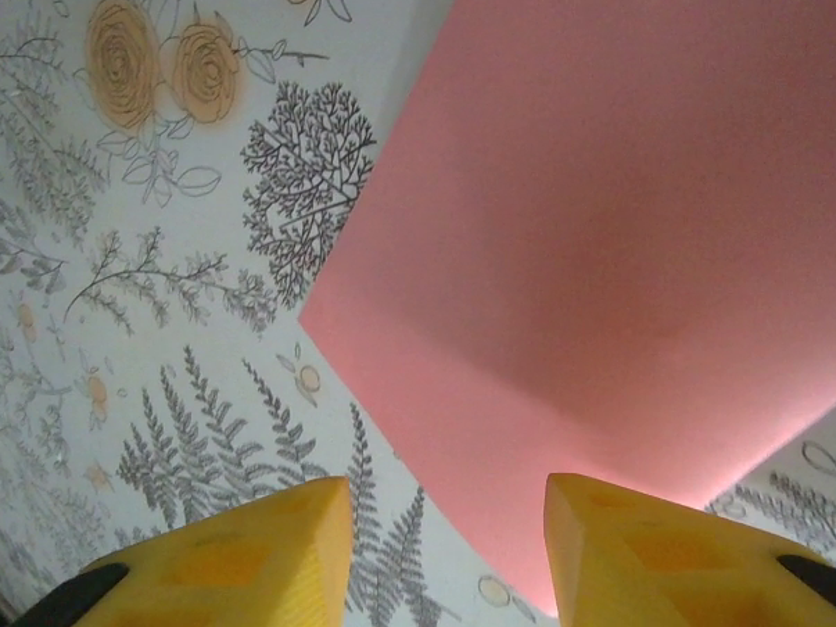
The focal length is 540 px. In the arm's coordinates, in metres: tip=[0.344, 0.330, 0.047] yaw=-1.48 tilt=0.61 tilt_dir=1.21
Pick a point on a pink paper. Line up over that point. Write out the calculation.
Pink paper: pixel (619, 240)
Where the gripper would land: (521, 434)
Gap right in the image ~ 0.019 m
Gap up in the image ~ 0.043 m
Image right, in the arm's axes = (cos(yaw), sin(yaw)) = (cos(-1.48), sin(-1.48)) = (0.091, -0.996)
Image up, in the arm's axes = (-sin(yaw), cos(yaw)) = (0.996, 0.091)
Move = gap right * image right + gap up * image up = 0.019 * (0.091, -0.996) + 0.043 * (0.996, 0.091) = (0.045, -0.015) m
Goal = tip + move = (0.344, 0.330) + (0.045, -0.015) = (0.389, 0.315) m
Distance to move = sqrt(0.045**2 + (-0.015)**2) = 0.047 m
Already lined up (within 0.02 m)? 0.047 >= 0.02, so no
